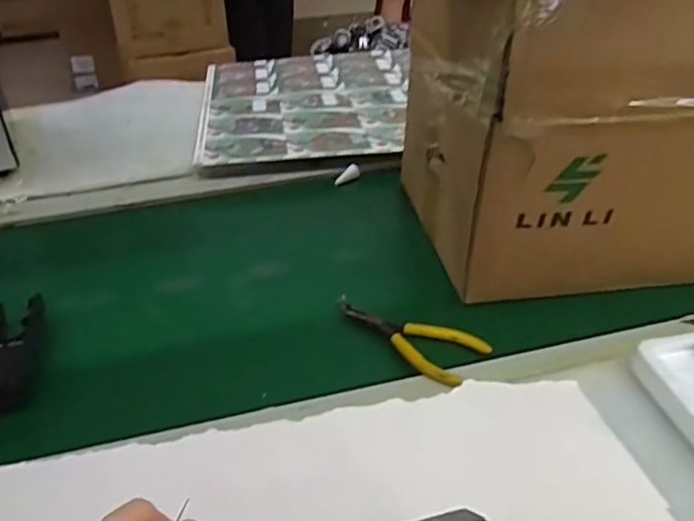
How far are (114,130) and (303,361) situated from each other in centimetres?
41.2

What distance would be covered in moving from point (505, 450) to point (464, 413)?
1.28 inches

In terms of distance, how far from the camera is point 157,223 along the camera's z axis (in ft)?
1.926

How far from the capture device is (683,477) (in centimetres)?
34.8

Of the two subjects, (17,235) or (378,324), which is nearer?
(378,324)

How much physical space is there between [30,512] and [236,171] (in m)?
0.404

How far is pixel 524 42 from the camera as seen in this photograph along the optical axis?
1.194 ft

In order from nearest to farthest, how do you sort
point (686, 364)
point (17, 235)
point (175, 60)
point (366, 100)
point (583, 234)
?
point (686, 364) → point (583, 234) → point (17, 235) → point (366, 100) → point (175, 60)

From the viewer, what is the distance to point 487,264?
1.515ft

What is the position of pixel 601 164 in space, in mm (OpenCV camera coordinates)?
(168, -63, 410)

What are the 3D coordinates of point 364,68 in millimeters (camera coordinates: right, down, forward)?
(26, -290, 913)

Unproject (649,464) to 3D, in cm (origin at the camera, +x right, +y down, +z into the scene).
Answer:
(17.3, 11.7, 35.6)

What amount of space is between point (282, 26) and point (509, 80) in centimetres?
211.5

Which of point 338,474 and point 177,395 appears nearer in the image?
point 338,474

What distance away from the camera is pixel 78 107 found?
721mm

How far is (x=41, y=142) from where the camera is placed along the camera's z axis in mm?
680

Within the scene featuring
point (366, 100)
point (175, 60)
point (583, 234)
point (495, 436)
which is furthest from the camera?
point (175, 60)

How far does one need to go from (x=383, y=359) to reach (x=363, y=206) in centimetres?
22.8

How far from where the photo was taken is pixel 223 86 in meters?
0.850

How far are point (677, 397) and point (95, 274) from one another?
1.453 feet

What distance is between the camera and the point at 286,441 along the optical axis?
1.150 ft

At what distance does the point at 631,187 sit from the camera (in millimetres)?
425

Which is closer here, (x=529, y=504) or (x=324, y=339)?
(x=529, y=504)
